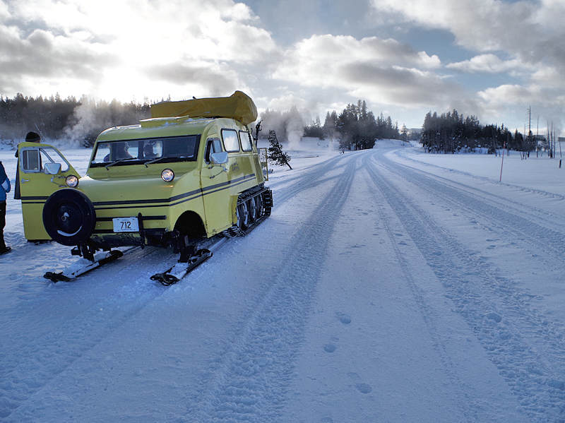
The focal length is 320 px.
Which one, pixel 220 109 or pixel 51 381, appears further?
pixel 220 109

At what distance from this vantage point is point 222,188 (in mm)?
6234

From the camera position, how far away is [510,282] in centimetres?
445

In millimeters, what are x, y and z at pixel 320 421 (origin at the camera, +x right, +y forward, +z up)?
(277, 2297, -1511)

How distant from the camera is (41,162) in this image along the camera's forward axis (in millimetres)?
6090

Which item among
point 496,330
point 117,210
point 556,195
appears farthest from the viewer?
point 556,195

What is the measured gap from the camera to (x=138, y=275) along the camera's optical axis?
200 inches

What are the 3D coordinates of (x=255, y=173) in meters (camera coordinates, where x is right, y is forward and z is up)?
(-0.76, 8.90, 1.06)

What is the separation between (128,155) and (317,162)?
33428mm

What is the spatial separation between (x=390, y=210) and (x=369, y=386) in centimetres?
744

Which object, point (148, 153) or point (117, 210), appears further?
point (148, 153)

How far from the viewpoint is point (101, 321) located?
373cm

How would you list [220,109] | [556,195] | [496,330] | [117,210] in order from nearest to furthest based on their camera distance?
[496,330]
[117,210]
[220,109]
[556,195]

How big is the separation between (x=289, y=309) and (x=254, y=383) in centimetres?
125

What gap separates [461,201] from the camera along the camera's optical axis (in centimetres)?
1057

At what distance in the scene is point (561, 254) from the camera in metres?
5.43

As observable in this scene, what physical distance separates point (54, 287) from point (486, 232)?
26.7ft

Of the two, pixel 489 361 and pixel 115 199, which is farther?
pixel 115 199

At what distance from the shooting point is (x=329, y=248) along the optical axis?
616 centimetres

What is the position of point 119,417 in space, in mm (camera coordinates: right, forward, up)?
(-1204, 2357, -1525)

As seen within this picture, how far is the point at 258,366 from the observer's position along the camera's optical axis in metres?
2.90

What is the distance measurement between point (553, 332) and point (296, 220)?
5933 millimetres

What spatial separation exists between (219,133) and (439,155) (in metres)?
59.5
